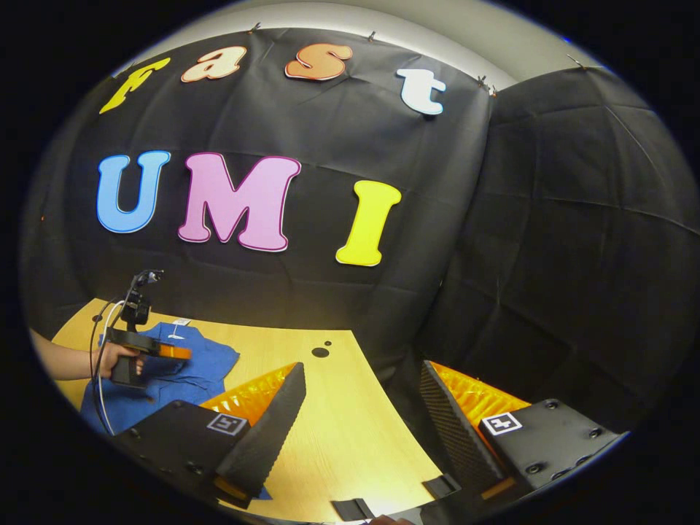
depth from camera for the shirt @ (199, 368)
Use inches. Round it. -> 18 in
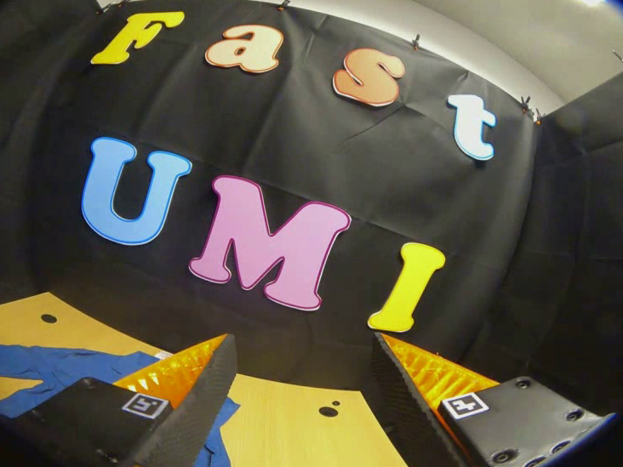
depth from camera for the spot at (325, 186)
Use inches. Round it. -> 28 in
